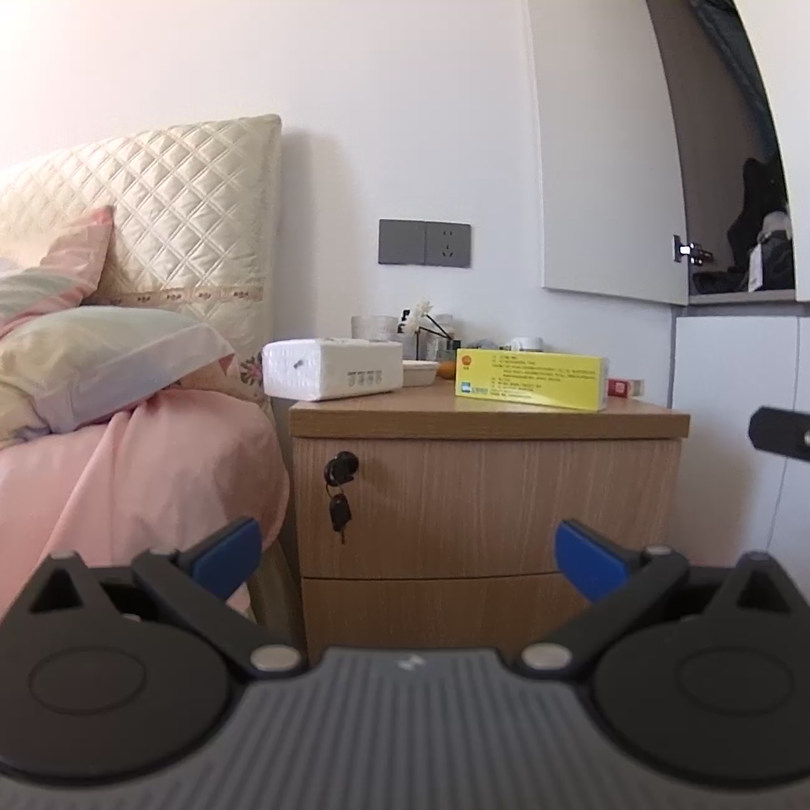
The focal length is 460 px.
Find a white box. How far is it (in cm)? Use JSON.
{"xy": [313, 369], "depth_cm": 43.3}
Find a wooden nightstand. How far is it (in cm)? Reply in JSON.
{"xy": [462, 490], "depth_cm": 42.7}
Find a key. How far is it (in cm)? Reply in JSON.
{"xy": [341, 513], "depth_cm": 40.2}
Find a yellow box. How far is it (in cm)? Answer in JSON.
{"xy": [534, 378], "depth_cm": 45.7}
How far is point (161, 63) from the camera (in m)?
0.68
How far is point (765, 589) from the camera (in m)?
0.07
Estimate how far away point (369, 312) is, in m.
0.84
